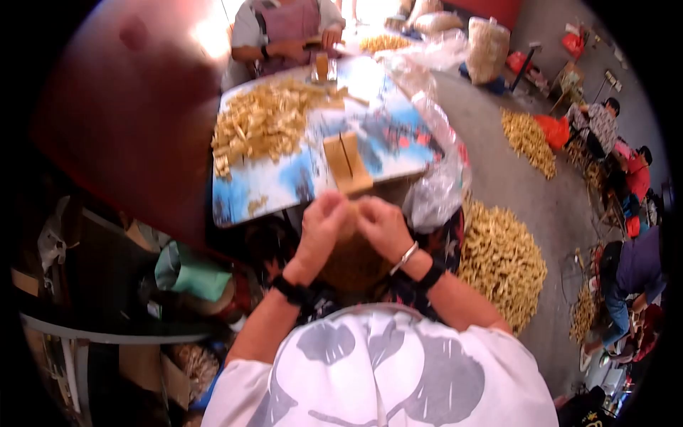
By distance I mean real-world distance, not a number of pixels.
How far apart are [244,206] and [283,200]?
0.10 metres

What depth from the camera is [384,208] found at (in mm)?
350

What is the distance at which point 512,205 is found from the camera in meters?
0.93

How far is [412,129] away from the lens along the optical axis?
1.690 feet

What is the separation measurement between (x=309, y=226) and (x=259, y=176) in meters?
0.25

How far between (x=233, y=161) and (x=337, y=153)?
28.0cm

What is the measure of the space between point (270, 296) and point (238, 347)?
0.346 feet

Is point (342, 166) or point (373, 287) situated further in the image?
point (373, 287)

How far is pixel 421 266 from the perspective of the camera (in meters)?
0.32

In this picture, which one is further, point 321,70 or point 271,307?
point 321,70

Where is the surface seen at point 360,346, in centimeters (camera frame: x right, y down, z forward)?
(2.3, 14.0, 24.4)

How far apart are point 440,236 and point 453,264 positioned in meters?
0.07

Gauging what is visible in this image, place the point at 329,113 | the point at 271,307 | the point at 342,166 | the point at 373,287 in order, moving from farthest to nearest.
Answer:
the point at 373,287 > the point at 329,113 > the point at 342,166 > the point at 271,307

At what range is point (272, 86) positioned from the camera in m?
0.56

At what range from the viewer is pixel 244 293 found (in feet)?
2.56

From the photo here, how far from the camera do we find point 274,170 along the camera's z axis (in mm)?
489

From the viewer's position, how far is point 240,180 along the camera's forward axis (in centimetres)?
48.6

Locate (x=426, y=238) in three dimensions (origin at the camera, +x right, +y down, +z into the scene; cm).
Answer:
(20.5, 1.4, 49.6)

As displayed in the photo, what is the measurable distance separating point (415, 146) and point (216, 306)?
876mm

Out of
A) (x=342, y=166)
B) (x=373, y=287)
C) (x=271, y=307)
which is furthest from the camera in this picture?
(x=373, y=287)

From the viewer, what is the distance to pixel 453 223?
1.540 ft

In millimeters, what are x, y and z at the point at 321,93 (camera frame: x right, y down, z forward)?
(-57, -410, 554)

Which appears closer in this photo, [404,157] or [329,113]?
[404,157]
